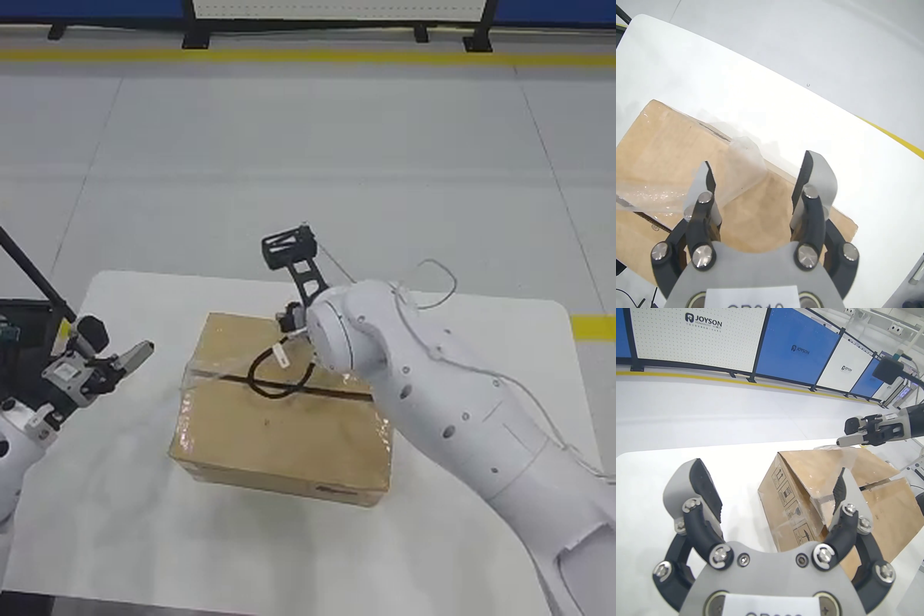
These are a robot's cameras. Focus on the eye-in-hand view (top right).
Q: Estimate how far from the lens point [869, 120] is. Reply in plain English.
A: The picture puts point [869, 120] at a depth of 38.8 inches.
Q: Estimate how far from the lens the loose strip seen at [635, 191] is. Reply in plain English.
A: The picture puts the loose strip seen at [635, 191] at a depth of 6.2 inches.
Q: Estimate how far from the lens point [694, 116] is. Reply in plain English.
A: The picture puts point [694, 116] at a depth of 13.1 inches.
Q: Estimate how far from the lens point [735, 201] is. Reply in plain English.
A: The picture puts point [735, 201] at a depth of 6.9 inches.
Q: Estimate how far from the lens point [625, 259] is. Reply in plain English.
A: The picture puts point [625, 259] at a depth of 6.9 inches.
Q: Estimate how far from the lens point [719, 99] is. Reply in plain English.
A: The picture puts point [719, 99] at a depth of 13.0 inches.
